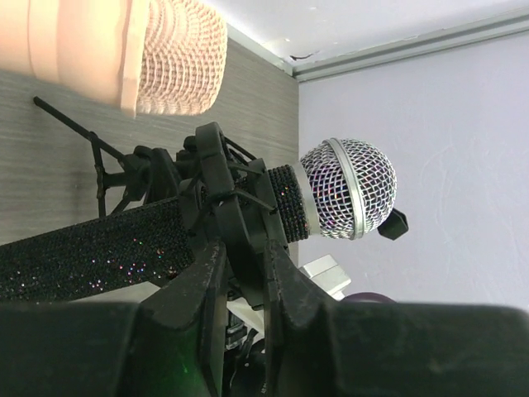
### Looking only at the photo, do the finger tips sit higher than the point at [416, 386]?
Yes.

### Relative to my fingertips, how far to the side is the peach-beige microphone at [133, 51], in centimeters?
Left: 3.3 centimeters.

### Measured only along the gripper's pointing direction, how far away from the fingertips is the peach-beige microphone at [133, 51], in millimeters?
About 24 millimeters.

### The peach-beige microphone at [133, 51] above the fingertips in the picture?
Yes.

